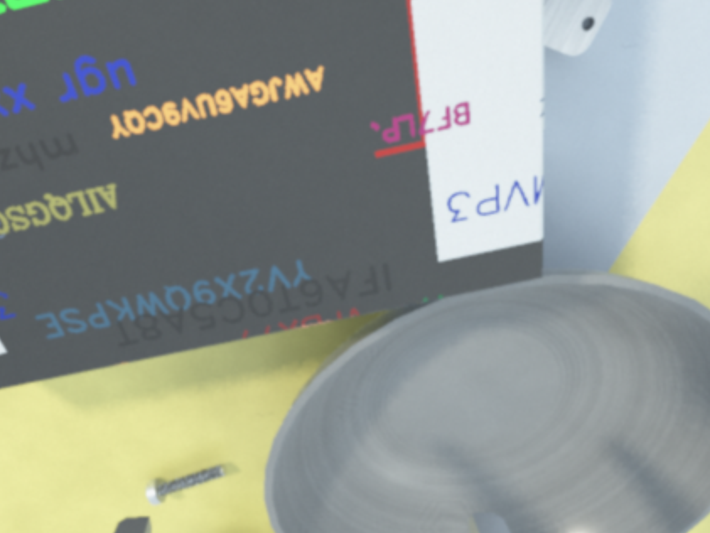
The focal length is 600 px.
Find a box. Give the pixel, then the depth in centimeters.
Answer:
(125, 167), 11.5 centimeters

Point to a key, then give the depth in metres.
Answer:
(570,14), 0.182 metres

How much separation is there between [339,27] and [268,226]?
0.138 feet

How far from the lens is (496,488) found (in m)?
0.285

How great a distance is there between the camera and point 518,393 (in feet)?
0.859

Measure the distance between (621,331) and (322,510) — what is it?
0.139 meters

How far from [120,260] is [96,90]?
0.037 m

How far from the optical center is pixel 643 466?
26.3 cm

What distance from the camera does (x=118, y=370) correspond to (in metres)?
0.233

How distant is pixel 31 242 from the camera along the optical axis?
0.120 metres

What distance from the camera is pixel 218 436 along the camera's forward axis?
0.851 ft

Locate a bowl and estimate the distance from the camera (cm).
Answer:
(516, 430), 27.4 cm

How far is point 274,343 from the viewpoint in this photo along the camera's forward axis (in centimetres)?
23.6

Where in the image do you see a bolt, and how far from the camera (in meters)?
[177,483], 0.262 meters

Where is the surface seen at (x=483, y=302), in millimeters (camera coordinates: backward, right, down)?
(-230, 48, 14)

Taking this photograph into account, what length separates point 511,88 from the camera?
118 mm

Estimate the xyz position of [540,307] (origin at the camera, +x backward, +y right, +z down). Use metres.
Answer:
(-0.235, 0.070, 0.016)
